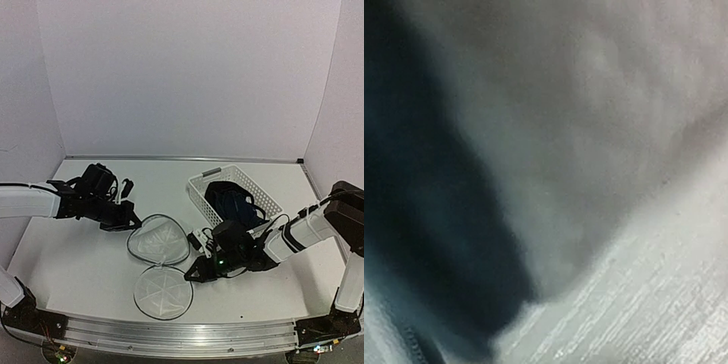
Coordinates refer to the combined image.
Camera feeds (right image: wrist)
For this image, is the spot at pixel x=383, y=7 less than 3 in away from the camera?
no
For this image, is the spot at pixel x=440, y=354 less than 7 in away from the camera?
yes
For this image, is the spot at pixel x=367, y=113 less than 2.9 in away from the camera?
no
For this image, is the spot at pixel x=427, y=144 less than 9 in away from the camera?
yes
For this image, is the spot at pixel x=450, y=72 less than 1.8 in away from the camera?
no
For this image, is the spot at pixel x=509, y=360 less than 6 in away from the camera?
yes
